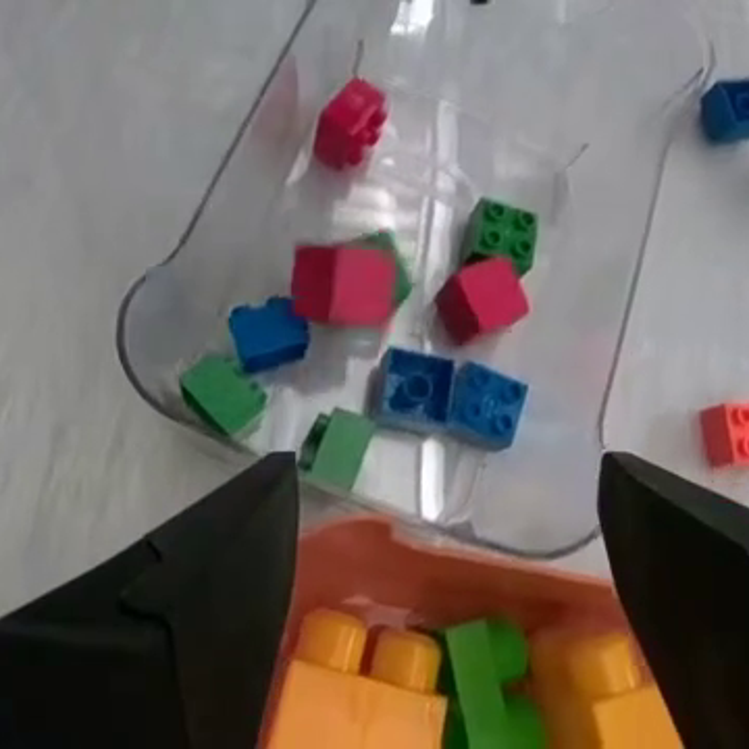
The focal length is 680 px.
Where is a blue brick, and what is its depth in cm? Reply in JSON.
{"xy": [269, 331], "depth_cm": 28.7}
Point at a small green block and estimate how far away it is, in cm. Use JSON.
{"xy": [223, 396], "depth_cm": 27.6}
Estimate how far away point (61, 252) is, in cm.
31.2
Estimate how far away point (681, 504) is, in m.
0.08
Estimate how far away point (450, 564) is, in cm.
24.2
